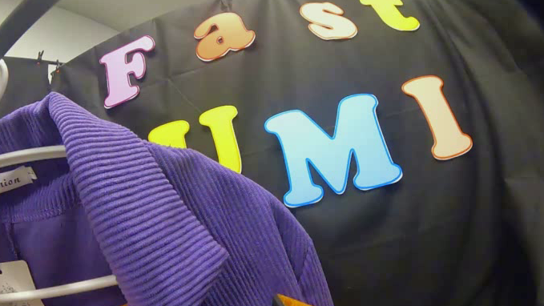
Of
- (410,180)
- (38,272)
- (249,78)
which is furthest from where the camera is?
(249,78)

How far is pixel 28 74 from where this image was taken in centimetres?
88.6

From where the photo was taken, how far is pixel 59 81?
1004 millimetres

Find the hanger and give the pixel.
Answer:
[14, 156]

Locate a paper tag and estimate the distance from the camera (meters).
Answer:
[14,301], 0.061 meters

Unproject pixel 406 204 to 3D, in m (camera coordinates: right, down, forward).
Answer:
(0.485, 0.182, 0.808)

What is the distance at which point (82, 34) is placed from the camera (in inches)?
71.56

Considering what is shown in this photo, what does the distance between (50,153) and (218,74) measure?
929 millimetres

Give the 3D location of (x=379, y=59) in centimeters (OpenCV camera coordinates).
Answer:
(44.6, -42.2, 91.1)

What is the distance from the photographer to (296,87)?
3.022ft

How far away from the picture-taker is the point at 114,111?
961 mm

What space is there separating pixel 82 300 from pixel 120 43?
1330mm

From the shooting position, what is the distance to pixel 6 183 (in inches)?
3.52

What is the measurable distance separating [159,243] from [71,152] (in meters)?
0.063

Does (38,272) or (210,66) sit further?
(210,66)

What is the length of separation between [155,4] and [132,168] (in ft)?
10.942

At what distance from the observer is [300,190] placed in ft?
2.774

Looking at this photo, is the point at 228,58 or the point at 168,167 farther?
the point at 228,58

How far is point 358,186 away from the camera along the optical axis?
0.831 metres
